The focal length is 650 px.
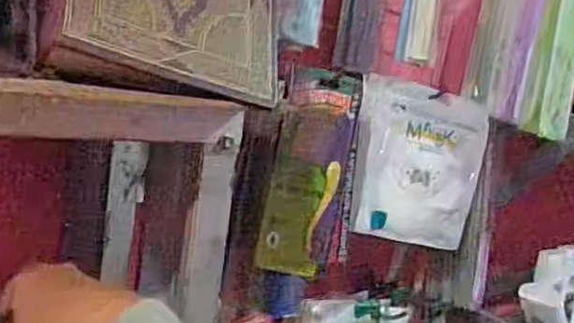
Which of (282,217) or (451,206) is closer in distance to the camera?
(282,217)

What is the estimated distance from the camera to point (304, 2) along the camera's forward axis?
0.654 metres

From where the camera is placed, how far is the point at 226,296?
0.683 m

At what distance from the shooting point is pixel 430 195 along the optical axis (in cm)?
73.7

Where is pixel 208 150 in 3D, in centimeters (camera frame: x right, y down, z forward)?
(-5.5, -0.8, 45.4)

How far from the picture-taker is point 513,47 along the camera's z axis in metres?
0.761

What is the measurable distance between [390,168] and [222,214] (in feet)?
0.976

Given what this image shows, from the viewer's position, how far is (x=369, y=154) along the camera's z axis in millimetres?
730

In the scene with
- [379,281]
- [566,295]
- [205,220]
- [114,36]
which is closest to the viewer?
[114,36]

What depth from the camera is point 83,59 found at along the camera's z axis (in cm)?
33.7

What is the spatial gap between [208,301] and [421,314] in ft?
1.526

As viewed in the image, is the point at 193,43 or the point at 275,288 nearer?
the point at 193,43

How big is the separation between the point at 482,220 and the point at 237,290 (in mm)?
342

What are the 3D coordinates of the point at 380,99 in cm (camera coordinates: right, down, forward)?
(10.4, -7.0, 72.7)

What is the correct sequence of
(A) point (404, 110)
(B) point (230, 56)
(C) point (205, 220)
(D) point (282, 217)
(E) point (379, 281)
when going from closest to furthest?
1. (B) point (230, 56)
2. (C) point (205, 220)
3. (D) point (282, 217)
4. (A) point (404, 110)
5. (E) point (379, 281)

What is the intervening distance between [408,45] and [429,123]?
91 millimetres

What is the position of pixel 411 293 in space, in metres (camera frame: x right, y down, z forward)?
(0.166, 0.176, 0.864)

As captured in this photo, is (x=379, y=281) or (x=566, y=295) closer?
(x=379, y=281)

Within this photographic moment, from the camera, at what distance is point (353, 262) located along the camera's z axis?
2.923 ft

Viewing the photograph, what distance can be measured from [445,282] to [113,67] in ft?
2.047

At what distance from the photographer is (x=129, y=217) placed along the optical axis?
21.81 inches

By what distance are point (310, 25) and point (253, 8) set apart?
25.0cm

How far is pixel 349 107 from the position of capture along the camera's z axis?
0.642m
